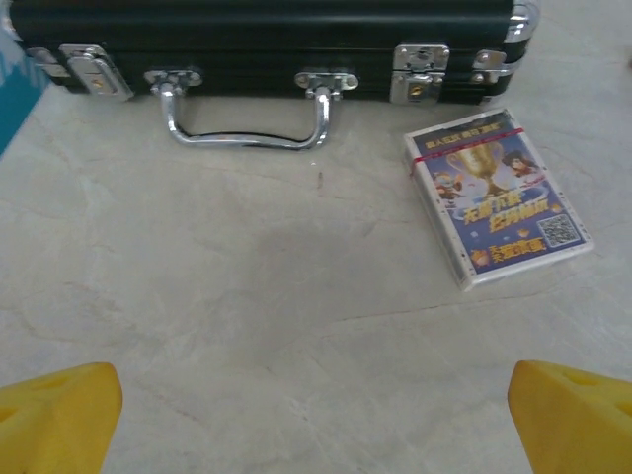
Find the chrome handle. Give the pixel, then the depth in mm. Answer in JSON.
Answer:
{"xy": [322, 117], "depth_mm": 222}

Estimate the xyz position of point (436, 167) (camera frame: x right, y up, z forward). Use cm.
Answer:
(6.6, 3.7, 20.1)

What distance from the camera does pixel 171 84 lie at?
0.237 meters

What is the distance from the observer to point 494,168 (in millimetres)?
196

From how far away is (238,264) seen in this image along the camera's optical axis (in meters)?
0.212

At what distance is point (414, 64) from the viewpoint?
7.99 inches

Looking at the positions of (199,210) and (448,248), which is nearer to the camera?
(448,248)

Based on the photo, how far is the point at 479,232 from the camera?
0.184 m

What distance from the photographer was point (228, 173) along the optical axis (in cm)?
23.8

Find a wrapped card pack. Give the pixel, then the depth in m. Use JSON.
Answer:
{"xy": [495, 202], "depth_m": 0.189}

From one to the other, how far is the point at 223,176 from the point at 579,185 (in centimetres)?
20.1

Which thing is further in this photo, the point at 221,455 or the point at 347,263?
the point at 347,263

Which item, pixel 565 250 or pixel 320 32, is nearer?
pixel 565 250

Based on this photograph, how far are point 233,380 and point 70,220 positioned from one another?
5.75 inches

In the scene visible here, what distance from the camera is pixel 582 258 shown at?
19.1cm

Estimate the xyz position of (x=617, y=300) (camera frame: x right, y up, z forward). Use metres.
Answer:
(0.145, -0.029, 0.181)

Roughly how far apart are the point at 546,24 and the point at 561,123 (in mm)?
85

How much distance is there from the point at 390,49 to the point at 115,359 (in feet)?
0.702

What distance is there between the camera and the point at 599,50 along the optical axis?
0.243 m
